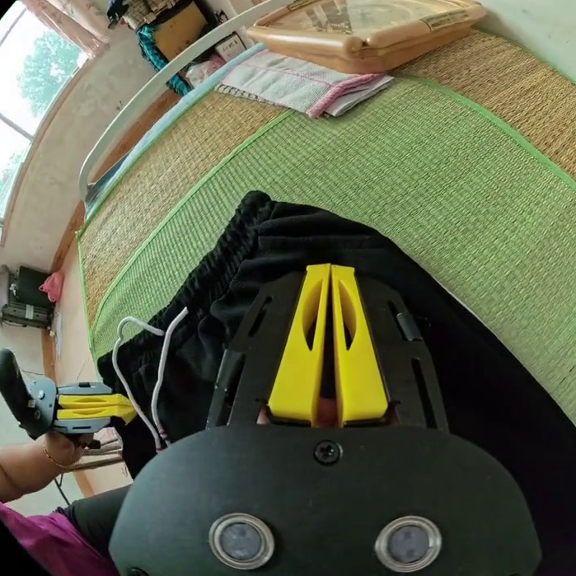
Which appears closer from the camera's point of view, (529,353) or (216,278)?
(529,353)

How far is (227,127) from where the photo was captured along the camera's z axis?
12.63 inches

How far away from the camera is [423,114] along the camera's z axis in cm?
18.5

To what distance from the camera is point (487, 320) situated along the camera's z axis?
0.139 metres

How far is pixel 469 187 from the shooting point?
15.7 cm

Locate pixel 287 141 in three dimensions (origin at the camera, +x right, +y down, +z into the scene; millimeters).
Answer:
(-7, -184, 260)

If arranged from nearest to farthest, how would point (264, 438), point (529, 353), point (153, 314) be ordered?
point (264, 438)
point (529, 353)
point (153, 314)

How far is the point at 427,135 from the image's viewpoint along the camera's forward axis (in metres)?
0.181

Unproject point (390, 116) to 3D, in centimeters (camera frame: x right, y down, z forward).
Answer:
(10.9, -19.7, 20.3)

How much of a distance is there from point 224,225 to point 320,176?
0.415ft

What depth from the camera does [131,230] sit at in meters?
0.375

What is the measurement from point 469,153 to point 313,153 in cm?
17.1

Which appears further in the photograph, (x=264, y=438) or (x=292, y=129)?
(x=292, y=129)

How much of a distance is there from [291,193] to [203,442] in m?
0.237

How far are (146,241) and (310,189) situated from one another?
281mm

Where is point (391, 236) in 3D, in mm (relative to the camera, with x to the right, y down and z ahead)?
(90, -46, 187)

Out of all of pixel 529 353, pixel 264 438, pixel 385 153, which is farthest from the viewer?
pixel 385 153

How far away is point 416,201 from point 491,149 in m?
0.110

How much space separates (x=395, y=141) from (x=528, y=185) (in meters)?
0.147

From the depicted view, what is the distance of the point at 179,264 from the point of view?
0.294 m

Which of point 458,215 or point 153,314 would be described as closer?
point 458,215

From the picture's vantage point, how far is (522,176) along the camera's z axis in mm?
130

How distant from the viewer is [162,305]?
11.57 inches
